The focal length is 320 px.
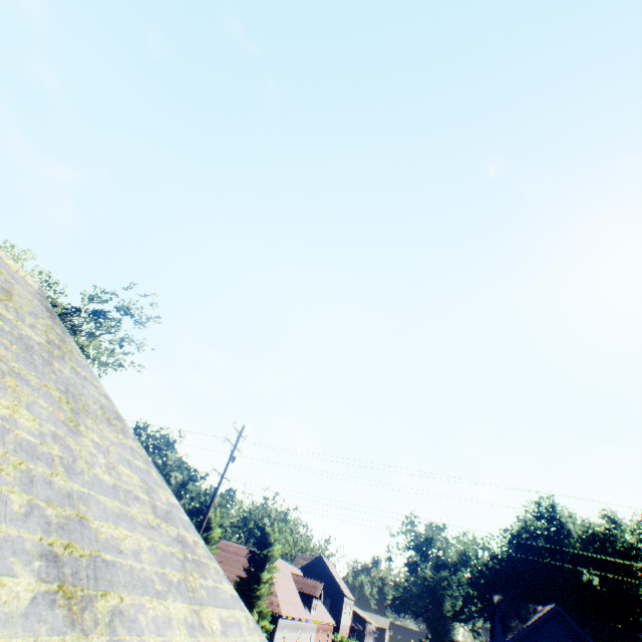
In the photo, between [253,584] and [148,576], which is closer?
[148,576]

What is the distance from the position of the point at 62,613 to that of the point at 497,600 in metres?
55.6

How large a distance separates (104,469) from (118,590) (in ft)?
4.81

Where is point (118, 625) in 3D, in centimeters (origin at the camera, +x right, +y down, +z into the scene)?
(-171, 258, 272)

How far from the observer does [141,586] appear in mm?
3283

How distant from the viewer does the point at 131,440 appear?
17.2 ft

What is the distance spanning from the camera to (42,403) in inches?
146

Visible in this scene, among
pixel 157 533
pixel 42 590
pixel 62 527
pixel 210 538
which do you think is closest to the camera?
pixel 42 590

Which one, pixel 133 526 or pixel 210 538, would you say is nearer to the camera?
pixel 133 526

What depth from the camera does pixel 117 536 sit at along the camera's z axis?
11.3 ft

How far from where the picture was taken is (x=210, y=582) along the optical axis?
464 centimetres

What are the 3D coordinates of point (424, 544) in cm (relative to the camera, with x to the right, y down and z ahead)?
(2511, 5397, 7762)

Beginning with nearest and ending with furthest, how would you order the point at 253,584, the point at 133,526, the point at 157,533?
the point at 133,526, the point at 157,533, the point at 253,584

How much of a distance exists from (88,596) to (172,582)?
1445mm

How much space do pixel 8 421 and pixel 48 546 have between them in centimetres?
124

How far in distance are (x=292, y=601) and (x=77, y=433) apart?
40.1 meters

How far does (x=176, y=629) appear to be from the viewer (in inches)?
132

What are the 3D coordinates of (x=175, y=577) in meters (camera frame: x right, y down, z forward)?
(-1.78, 3.13, 3.92)

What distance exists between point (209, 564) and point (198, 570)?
49 centimetres

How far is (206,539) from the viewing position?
101 feet

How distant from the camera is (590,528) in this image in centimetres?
5100

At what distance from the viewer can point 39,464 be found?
305cm

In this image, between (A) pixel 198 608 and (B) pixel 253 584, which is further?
(B) pixel 253 584
